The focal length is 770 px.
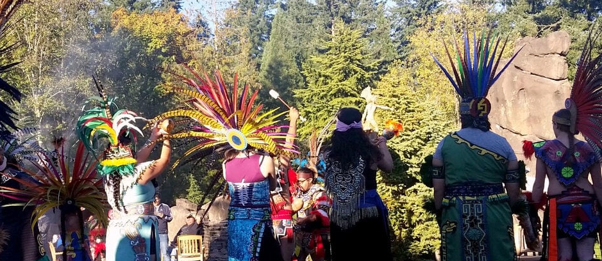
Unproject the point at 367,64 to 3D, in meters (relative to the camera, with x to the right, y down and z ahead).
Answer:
(2.93, -2.93, 34.26)

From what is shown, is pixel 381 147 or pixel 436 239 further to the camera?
pixel 436 239

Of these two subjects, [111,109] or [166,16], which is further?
[166,16]

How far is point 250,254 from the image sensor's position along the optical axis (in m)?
7.08

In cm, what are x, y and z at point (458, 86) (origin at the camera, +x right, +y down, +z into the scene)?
(142, -40, 698)

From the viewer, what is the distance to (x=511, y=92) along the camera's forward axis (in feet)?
108

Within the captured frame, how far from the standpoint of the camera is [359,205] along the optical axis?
20.8ft

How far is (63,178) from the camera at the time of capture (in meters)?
7.17

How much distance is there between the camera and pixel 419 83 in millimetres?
39533

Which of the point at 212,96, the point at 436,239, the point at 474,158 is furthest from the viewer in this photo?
the point at 436,239

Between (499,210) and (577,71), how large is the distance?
2598mm

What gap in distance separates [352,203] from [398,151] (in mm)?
4902

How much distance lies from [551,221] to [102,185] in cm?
432

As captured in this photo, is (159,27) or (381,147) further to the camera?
(159,27)

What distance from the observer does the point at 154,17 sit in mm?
48299

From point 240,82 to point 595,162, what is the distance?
1491 inches

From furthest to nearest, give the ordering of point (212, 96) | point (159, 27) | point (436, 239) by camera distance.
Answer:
point (159, 27) > point (436, 239) > point (212, 96)

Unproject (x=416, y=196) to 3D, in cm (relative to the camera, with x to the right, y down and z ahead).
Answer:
(163, 94, 1090)

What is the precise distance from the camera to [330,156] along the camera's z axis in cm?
646

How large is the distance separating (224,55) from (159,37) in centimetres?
451

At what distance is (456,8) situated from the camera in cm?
4367

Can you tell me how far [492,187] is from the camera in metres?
6.28

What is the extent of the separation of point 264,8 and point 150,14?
71.8ft
